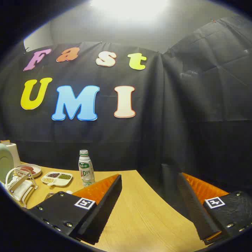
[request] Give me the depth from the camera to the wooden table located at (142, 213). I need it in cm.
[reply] 23 centimeters.
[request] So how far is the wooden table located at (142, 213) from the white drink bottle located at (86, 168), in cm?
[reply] 29 centimeters.
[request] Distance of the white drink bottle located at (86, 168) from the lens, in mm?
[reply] 423 millimeters.
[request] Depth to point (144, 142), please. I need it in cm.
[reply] 87 centimeters.
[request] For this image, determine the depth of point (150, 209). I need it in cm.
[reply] 24 centimeters.
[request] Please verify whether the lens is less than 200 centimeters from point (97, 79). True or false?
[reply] True.
